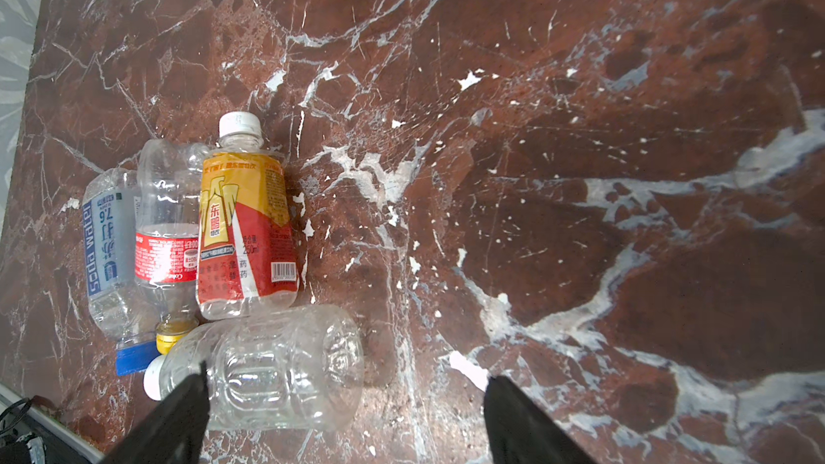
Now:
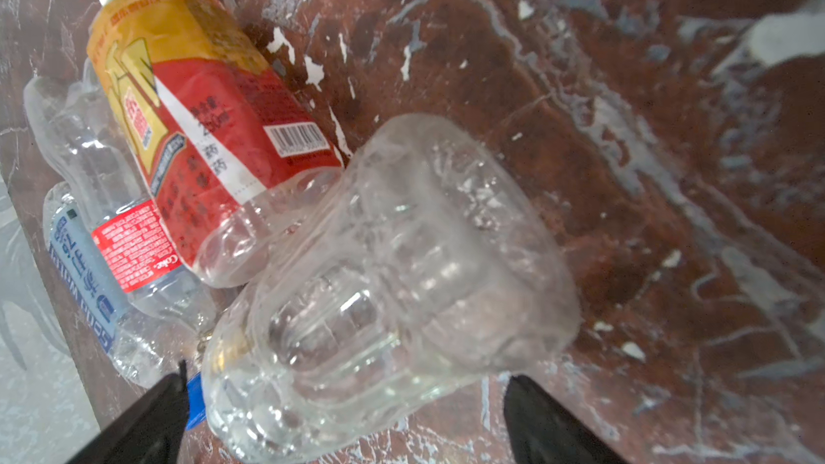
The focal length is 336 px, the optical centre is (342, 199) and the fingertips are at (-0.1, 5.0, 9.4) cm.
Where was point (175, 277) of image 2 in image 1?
[174, 286]
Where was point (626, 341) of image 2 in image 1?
[371, 445]
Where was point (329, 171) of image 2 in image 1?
[289, 293]
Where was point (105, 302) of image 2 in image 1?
[113, 267]
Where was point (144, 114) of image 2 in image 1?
[219, 222]
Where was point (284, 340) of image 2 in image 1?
[233, 369]
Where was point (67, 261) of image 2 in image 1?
[97, 223]
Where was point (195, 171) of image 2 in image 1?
[231, 269]
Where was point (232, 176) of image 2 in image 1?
[247, 282]
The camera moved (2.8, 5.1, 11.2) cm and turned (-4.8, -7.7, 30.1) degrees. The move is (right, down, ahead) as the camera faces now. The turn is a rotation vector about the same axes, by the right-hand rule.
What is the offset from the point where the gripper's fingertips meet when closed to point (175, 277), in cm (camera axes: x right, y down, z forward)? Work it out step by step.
Same point in image 1: (174, 286)
Lens distortion: small
Corrected for the turn = (174, 286) rotated by (4.8, 7.7, -30.1) degrees = (282, 310)
Disparity in x = 282 − 175 = 107 px
Pixels from centre = 282 − 342 = -60 px
Depth = (focal length × move right − pixels from centre × move ahead) / disparity = (336 × 2.8 − (-60) × 11.2) / 107 = (940.8 − (-672)) / 107 = 1612.8 / 107 = 15.1 cm
Right of the camera ≈ -7.5 cm
Down from the camera ≈ 3.2 cm
From the fingertips = (right, down, depth) − fingertips = (-7.5, 3.2, 15.1) − (-0.1, 5.0, 9.4) = (-7.4, -1.8, 5.7) cm
Between the fingers? no
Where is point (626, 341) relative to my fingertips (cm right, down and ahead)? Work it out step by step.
Same point in image 1: (371, 445)
Lens distortion: small, but non-square pixels can throw off triangulation
Depth ≈ 9.6 cm
Right of the camera ≈ 8.1 cm
Down from the camera ≈ 3.8 cm
From the fingertips = (right, down, depth) − fingertips = (8.1, 3.8, 9.6) − (-0.1, 5.0, 9.4) = (8.2, -1.2, 0.2) cm
Between the fingers? no
